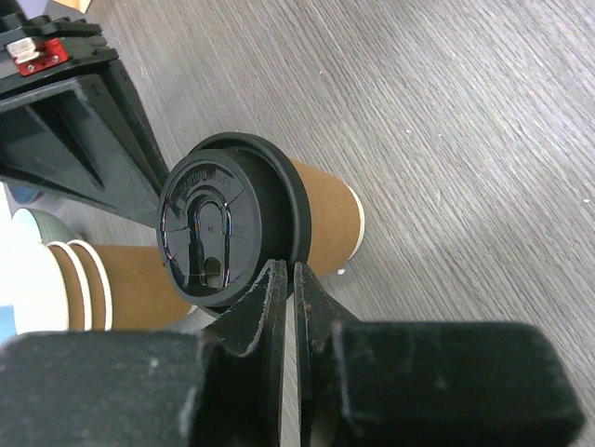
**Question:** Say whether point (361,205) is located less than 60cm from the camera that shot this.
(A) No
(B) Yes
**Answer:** (B) Yes

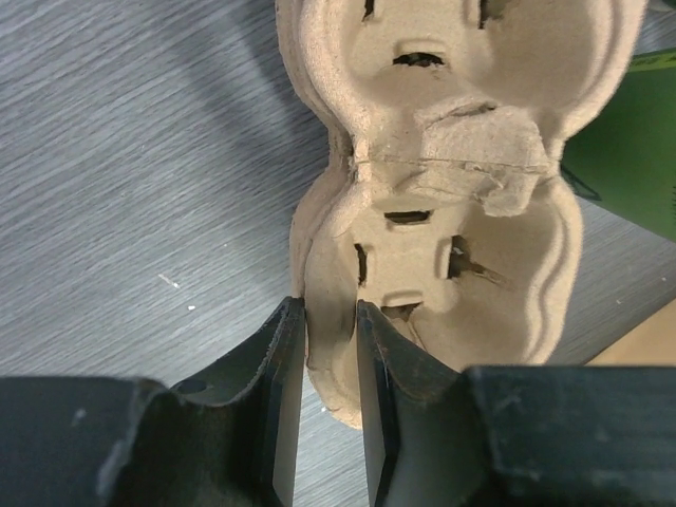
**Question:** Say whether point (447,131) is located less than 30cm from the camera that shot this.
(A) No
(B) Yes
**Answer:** (B) Yes

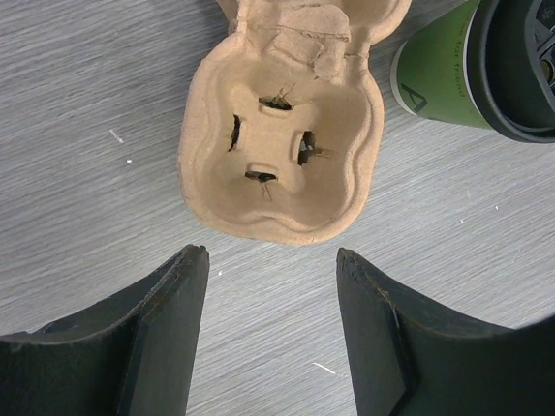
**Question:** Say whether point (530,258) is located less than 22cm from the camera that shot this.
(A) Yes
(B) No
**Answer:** (B) No

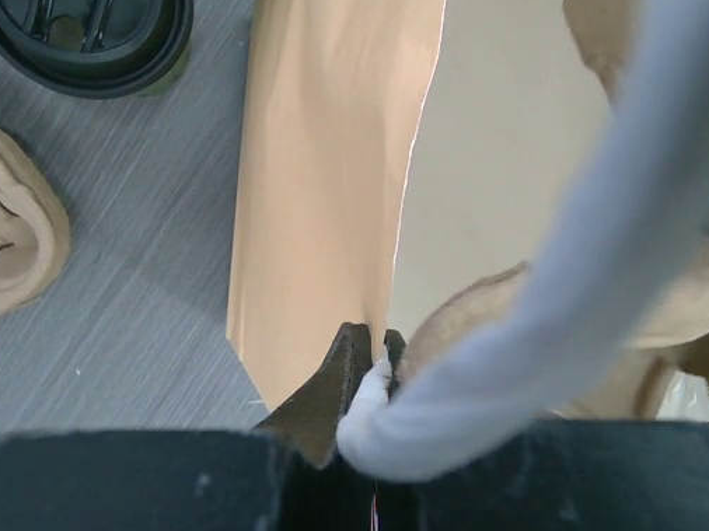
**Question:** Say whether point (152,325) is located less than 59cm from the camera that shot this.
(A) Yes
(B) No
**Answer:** (A) Yes

